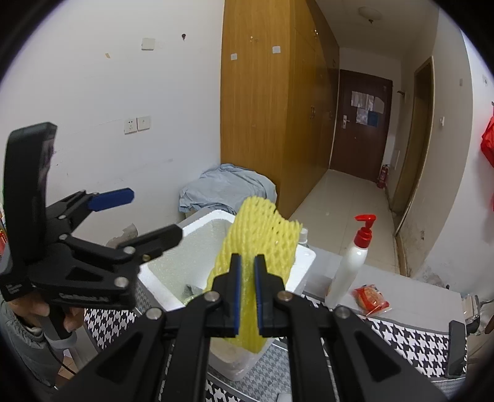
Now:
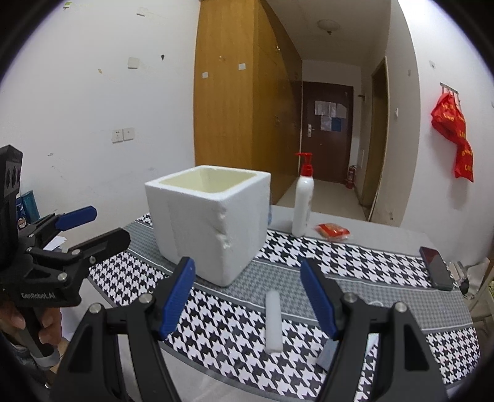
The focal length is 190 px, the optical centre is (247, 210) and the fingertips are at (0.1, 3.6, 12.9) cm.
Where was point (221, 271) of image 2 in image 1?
[232, 363]
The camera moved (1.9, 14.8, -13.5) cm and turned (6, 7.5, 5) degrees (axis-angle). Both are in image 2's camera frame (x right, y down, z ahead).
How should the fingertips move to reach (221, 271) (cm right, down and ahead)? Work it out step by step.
Match in image 1: (232, 363)
Lens distortion: too large to triangulate
Depth by eye ≈ 28.6 cm
Right of the camera ≈ -4.0 cm
Down from the camera ≈ 9.6 cm
Offset = (right, down, depth) - fingertips = (-4.0, 9.6, 28.6) - (0.1, 3.6, 12.9) = (-4.1, 6.0, 15.7) cm
If I closed now, would that point be between the fingertips? no
